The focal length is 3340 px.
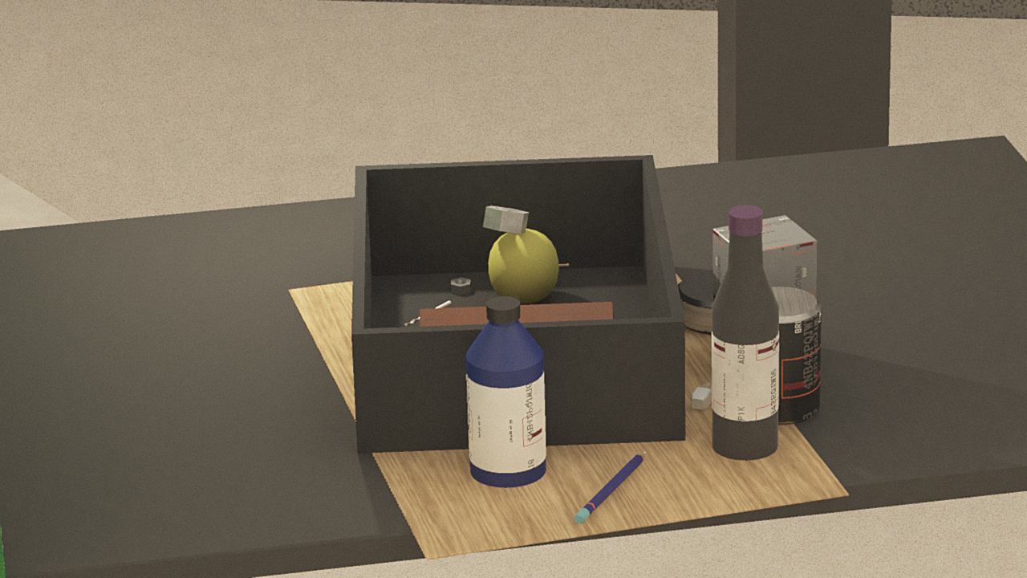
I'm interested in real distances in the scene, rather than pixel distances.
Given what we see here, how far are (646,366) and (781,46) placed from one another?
1.497 m

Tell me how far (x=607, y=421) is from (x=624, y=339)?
3.25 inches

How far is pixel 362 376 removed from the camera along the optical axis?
3.018 metres

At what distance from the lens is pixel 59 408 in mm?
3155

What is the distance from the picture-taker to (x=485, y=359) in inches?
115.73

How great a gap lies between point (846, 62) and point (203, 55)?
2153 mm

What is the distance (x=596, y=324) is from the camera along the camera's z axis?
3006 mm

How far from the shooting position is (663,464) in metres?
3.014

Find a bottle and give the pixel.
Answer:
[744,347]

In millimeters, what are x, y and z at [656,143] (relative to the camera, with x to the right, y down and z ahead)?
(252, -257, 5891)

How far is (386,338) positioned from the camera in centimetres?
300.3

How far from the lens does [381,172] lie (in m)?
3.357

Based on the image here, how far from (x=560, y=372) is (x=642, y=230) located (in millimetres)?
403

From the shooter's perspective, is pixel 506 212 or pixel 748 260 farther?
pixel 506 212

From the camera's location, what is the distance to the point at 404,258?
3.396m

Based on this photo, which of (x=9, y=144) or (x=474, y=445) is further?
(x=9, y=144)

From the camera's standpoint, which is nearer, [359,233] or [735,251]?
[735,251]

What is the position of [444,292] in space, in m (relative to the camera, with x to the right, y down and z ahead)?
(-0.069, 0.004, 3.361)
